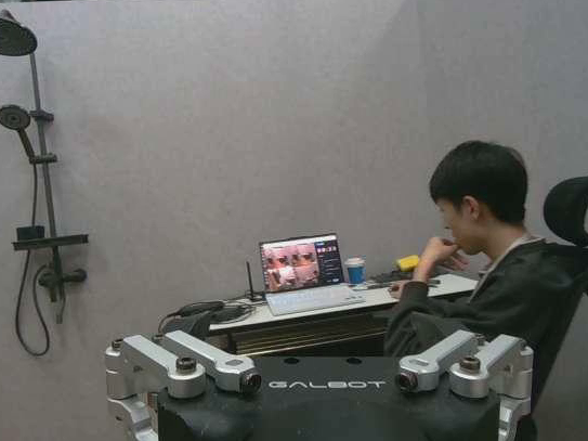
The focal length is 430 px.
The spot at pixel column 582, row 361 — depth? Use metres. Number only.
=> 1.34
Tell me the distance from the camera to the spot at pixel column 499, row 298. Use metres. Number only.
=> 0.81
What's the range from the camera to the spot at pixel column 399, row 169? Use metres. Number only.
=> 2.11
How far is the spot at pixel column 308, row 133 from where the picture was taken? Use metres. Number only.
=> 2.04
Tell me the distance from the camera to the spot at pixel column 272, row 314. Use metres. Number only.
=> 1.56
